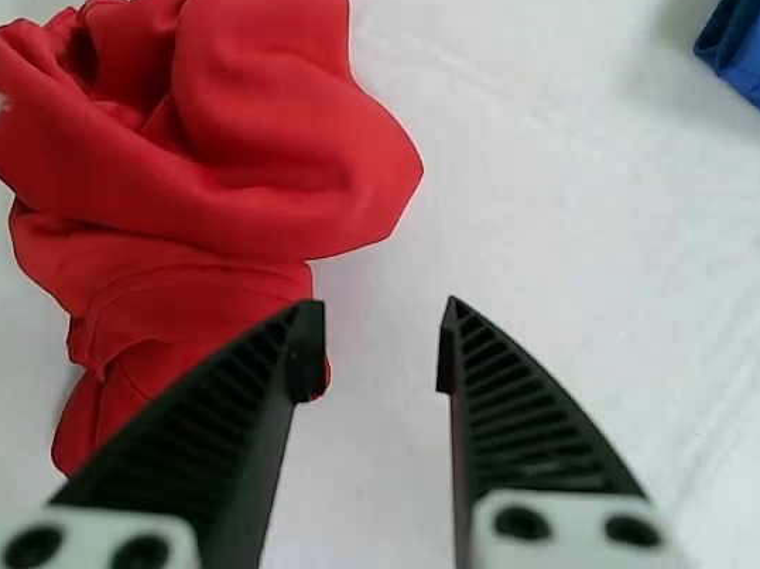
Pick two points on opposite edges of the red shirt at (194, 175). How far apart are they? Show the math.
Actual size ≈ 14.4 cm
Opposite edges: (17, 259), (366, 95)
Size in the image = √((366 − 17)² + (259 − 95)²) = 386 px
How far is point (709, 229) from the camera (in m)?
0.229
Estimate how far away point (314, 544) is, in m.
0.266
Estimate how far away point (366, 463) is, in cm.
25.9
